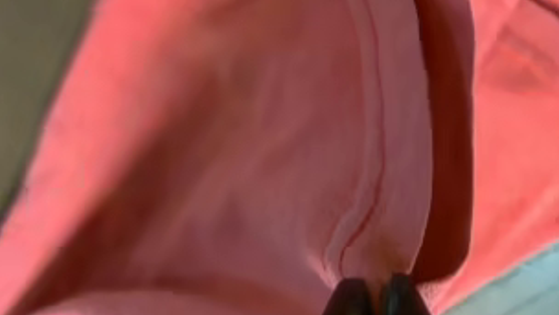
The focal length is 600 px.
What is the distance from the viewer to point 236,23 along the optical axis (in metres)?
0.203

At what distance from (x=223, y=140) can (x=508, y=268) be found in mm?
126

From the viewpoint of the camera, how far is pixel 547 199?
20.4cm

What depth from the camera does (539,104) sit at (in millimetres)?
186

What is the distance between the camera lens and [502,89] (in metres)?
0.186

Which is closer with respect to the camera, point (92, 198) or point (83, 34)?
point (83, 34)

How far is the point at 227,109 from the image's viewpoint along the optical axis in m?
0.216

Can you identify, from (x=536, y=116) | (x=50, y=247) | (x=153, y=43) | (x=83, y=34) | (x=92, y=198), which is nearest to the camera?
(x=536, y=116)

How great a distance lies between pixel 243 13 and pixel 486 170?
3.91 inches

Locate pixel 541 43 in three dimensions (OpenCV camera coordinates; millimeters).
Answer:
(82, -35, 175)

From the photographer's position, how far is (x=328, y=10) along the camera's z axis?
0.591 feet

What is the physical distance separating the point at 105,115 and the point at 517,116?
0.521 ft

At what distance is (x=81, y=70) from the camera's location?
0.246 meters

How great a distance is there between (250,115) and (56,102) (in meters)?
0.097

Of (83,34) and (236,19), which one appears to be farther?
(83,34)

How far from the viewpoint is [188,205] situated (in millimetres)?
238

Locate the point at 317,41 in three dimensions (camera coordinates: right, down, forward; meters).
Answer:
(0.012, -0.036, 0.186)

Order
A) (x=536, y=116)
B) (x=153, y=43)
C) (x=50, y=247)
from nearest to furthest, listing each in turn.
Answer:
(x=536, y=116) < (x=153, y=43) < (x=50, y=247)

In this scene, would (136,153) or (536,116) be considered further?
(136,153)

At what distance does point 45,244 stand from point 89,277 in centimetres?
2.9

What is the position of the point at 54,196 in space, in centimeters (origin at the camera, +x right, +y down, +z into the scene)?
(-9.7, 1.6, 28.2)

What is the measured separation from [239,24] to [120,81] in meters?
0.061

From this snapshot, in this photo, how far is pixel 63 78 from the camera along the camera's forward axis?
0.262m
